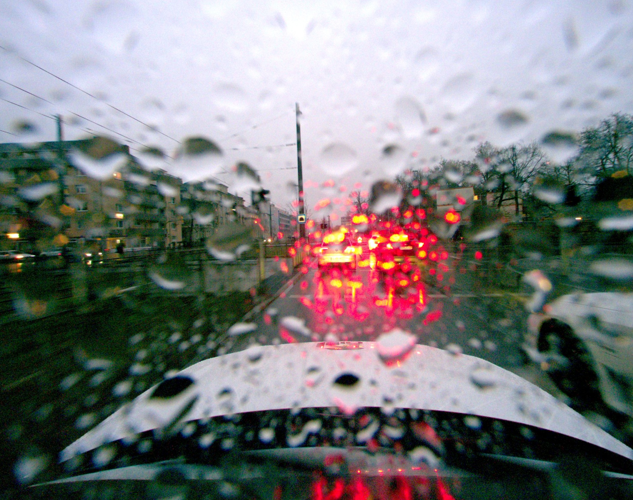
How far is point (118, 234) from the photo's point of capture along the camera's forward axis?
50.2 metres

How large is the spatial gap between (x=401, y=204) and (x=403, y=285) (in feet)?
10.4

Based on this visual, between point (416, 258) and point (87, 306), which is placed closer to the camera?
point (87, 306)

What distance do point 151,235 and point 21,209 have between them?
1781 centimetres

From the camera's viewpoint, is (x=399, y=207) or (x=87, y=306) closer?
(x=87, y=306)

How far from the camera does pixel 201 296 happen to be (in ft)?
23.5

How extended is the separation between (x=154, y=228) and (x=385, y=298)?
58575 mm

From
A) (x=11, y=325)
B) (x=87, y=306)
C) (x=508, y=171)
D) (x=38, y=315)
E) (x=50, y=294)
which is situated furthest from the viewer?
(x=508, y=171)

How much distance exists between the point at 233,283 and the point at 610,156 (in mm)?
61288

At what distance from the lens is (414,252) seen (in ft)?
36.3

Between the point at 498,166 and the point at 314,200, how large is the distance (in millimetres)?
22155

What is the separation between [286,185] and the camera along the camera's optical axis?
699 inches

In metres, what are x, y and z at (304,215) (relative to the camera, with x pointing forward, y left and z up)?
(18.07, 0.69, 2.18)

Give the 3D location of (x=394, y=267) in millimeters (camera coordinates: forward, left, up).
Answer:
(11242, -3179, -668)

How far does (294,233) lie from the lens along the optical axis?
18126mm

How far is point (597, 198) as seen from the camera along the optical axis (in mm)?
27625

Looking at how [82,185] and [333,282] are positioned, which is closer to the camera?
[333,282]

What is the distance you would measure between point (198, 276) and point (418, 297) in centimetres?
787

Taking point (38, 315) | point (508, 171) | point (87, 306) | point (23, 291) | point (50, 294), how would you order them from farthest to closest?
point (508, 171), point (23, 291), point (50, 294), point (87, 306), point (38, 315)

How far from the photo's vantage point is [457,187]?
4771 cm

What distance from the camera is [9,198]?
157ft

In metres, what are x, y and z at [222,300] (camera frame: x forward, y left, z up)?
(6.65, 2.07, -1.11)

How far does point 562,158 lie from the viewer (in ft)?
175
